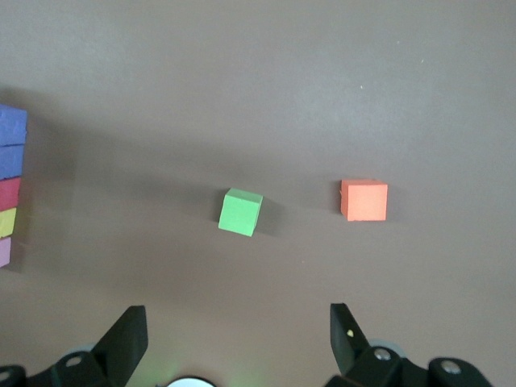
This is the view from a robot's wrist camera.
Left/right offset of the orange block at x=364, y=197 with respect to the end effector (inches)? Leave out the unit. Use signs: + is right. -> +7.1
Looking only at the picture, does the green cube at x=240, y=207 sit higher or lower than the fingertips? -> higher
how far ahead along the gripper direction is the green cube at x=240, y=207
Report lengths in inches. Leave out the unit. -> 14.1
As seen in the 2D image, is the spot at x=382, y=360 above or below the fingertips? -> below
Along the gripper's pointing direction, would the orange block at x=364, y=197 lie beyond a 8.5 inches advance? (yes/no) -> yes
